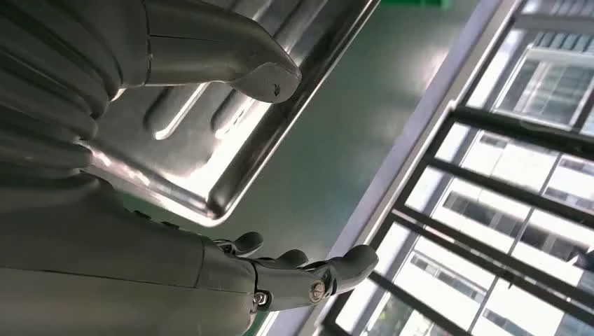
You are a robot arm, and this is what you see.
Q: Please tell me the depth of the point at 569,290 as seen from the camera. In cm, please.
A: about 191 cm
Q: Need depth of the point at 384,255 from the camera. In cm, please.
A: about 241 cm
Q: is the point at 181,204 closer than 50 cm to the camera
A: yes
Q: What's the length of the vector from the point at 569,290 to the point at 181,204? In cm, please.
A: about 259 cm
